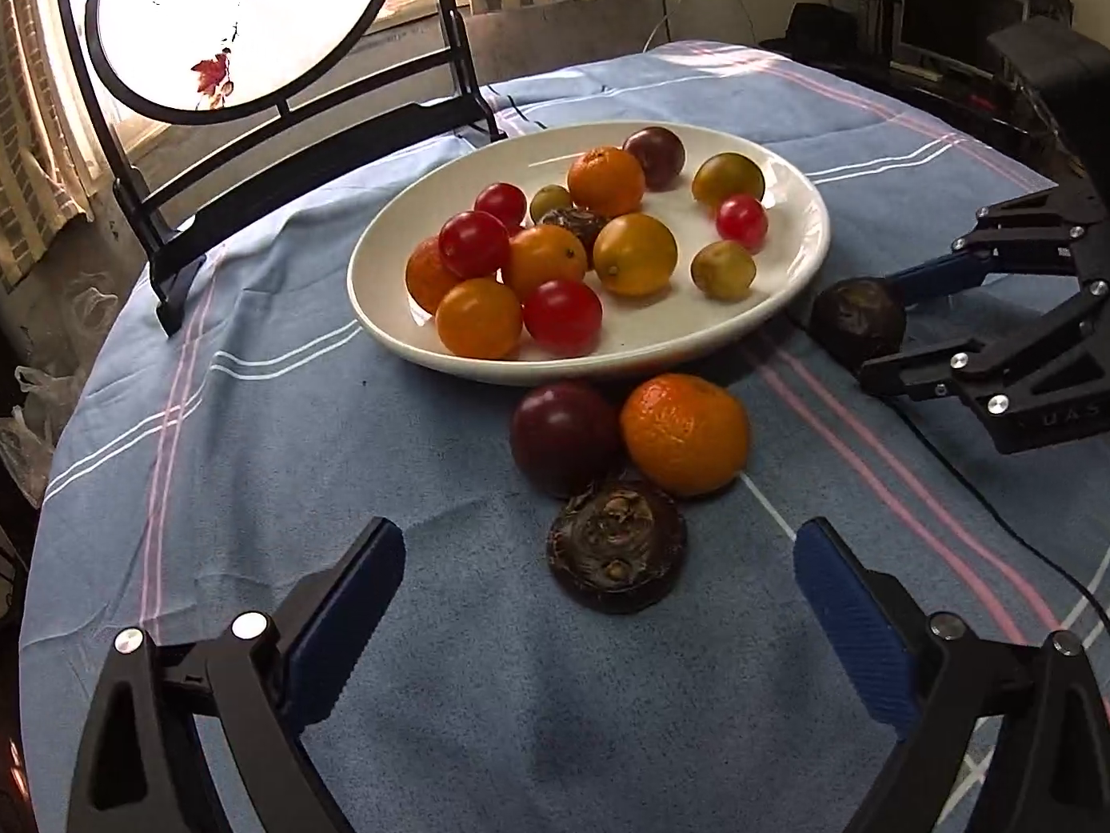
**Question:** How wide does the hand have to open to take the dark red round fruit? No need to be exact.
**Answer:** Close to 4 cm.

**Question:** Say the depth of the blue striped cloth. No need to be exact.
**Answer:** 19 cm, roughly.

**Question:** Checking: how far is the dark red round fruit from my camera right now? No need to be exact.
**Answer:** The dark red round fruit sits about 15 cm away.

